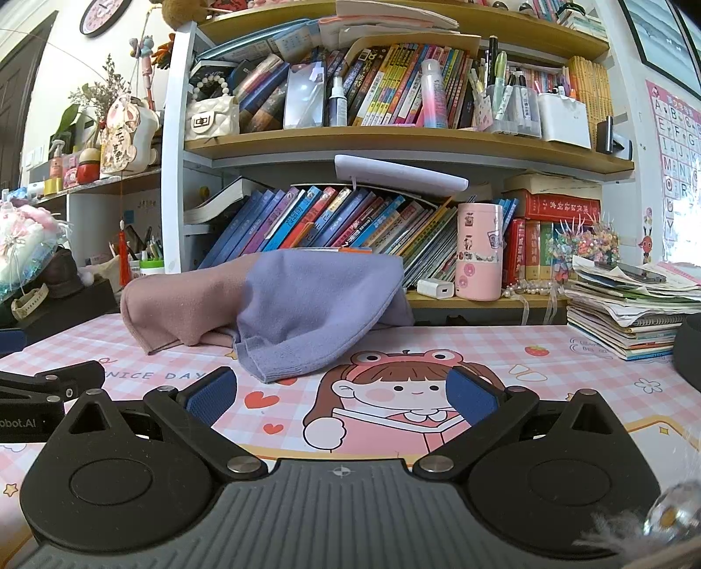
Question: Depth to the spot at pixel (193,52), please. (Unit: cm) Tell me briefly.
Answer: In this image, the depth of the spot at pixel (193,52) is roughly 48.7 centimetres.

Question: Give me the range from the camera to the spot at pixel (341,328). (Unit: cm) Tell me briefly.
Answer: The spot at pixel (341,328) is at a depth of 39.7 centimetres.

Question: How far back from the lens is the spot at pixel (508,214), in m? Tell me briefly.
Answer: The spot at pixel (508,214) appears at a camera distance of 0.552 metres.

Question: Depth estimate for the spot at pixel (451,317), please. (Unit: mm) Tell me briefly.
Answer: Relative to the camera, the spot at pixel (451,317) sits at a depth of 564 millimetres.

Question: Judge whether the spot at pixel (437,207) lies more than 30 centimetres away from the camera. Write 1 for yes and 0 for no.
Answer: 1

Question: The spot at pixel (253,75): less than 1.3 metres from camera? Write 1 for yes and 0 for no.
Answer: 1

